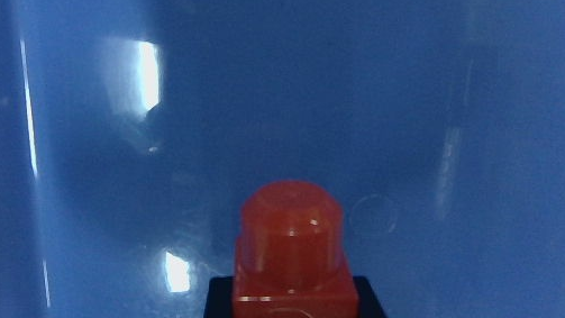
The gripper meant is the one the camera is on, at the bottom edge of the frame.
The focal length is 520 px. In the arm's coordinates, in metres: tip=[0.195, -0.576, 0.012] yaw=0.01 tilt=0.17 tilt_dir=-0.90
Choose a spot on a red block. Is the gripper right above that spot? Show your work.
Red block: at (293, 294)
Spot straight below the gripper: (288, 309)
Gap right in the picture ~ -0.003 m
Gap up in the picture ~ 0.022 m
Picture right, in the arm's axes = (cos(yaw), sin(yaw)) = (cos(0.01), sin(0.01)) = (1.000, 0.010)
Picture up, in the arm's axes = (-sin(yaw), cos(yaw)) = (-0.010, 1.000)
Move = gap right * picture right + gap up * picture up = -0.003 * (1.000, 0.010) + 0.022 * (-0.010, 1.000) = (-0.003, 0.022) m
New position = tip + move = (0.195, -0.576) + (-0.003, 0.022) = (0.192, -0.554) m
Distance to move = sqrt((-0.003)**2 + 0.022**2) = 0.022 m
Lined up (within 0.02 m)? 0.022 >= 0.02, so no
